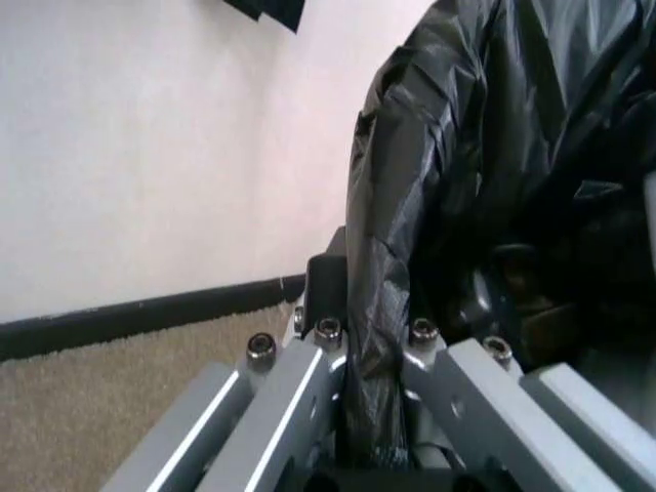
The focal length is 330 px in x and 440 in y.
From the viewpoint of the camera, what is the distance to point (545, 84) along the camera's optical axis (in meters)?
0.130

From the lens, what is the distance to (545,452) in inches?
2.31

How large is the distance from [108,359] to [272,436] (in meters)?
0.530

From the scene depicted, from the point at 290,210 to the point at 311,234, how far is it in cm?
7.1

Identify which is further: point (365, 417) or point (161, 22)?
point (161, 22)

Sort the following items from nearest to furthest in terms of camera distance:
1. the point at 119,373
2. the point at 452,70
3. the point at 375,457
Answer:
the point at 375,457 → the point at 452,70 → the point at 119,373

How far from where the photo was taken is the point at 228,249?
0.536m

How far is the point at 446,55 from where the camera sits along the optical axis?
11.6 cm

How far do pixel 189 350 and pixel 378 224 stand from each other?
51.5cm

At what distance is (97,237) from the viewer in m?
0.418

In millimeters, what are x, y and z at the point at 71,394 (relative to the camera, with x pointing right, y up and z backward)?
(-343, -147, -441)

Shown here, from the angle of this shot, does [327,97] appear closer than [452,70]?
No

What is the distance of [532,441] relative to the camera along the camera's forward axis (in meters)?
0.061

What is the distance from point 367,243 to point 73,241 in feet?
1.461

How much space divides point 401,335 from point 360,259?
0.020 meters

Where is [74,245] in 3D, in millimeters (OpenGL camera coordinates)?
(-314, 2, -408)

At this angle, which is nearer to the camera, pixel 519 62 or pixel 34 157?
pixel 519 62

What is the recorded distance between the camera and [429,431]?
3.59 inches

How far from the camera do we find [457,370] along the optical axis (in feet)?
0.253

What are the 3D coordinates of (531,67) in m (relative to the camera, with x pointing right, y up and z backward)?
(0.080, 0.053, -0.129)

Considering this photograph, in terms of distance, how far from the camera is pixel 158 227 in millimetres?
452

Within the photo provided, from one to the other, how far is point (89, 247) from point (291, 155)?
28.3 cm

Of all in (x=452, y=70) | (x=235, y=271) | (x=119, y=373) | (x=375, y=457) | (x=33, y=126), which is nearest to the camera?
(x=375, y=457)
